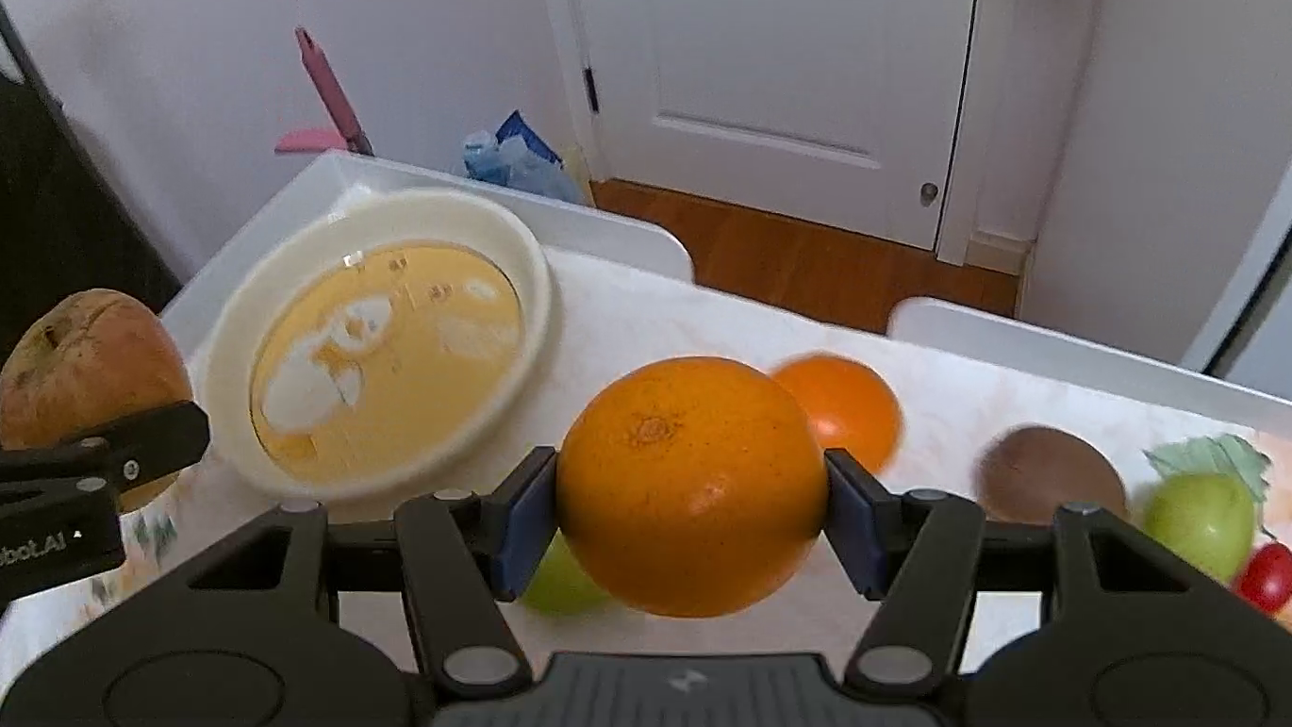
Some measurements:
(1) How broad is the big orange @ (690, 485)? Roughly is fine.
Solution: About 49 mm.
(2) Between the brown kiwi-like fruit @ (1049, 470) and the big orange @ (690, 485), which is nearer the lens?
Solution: The big orange.
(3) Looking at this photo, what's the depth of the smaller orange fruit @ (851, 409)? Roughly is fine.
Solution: About 257 mm.
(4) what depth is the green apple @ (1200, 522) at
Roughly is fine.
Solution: About 204 mm.
